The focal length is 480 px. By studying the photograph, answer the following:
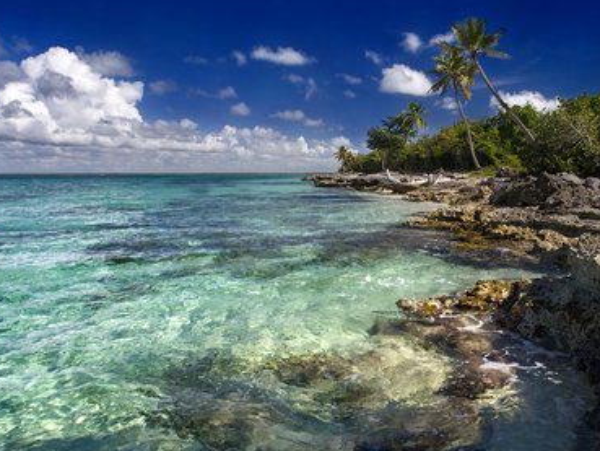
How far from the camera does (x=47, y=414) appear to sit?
23.7ft

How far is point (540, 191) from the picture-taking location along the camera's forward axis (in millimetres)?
27719

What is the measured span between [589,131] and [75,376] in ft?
147

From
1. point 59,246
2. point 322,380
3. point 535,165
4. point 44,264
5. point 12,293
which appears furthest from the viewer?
point 535,165

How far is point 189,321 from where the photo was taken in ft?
37.4

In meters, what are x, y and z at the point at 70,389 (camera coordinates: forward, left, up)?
(7.98, 3.69, -2.68)

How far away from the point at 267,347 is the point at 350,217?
24.8m

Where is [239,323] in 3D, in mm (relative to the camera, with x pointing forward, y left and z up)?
(11190, 1362, -2275)

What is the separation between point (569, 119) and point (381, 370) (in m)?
41.2

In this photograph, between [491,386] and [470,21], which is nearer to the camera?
[491,386]

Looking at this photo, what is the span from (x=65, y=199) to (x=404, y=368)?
207ft

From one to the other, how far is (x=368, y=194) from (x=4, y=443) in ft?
185

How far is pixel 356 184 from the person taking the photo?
77.8m

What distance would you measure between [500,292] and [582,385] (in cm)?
452

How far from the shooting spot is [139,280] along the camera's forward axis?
15.7 metres

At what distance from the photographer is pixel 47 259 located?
19875 millimetres

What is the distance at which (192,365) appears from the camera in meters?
8.81

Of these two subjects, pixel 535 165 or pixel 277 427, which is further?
pixel 535 165

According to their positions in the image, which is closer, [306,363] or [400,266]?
[306,363]

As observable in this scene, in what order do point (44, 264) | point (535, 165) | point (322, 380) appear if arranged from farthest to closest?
point (535, 165), point (44, 264), point (322, 380)

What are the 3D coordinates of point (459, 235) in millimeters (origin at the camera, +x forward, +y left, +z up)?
(22398, -7589, -486)

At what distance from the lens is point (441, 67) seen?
56313 millimetres

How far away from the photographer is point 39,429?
6829 mm
